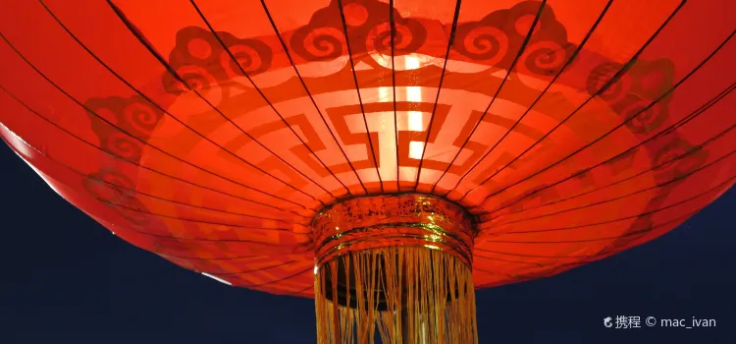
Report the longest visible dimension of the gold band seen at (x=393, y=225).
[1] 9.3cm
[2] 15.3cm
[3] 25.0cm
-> 3
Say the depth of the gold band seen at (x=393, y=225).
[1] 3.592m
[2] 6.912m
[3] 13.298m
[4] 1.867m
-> 4
